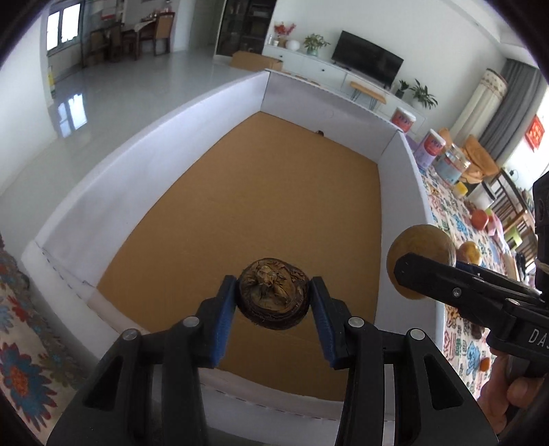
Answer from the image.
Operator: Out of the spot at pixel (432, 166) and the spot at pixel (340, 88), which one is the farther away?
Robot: the spot at pixel (340, 88)
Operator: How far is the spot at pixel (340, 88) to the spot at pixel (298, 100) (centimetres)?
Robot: around 260.0 centimetres
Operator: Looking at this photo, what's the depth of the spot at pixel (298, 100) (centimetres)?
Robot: around 38.2 centimetres
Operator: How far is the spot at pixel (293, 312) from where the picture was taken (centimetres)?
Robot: around 10.2 centimetres
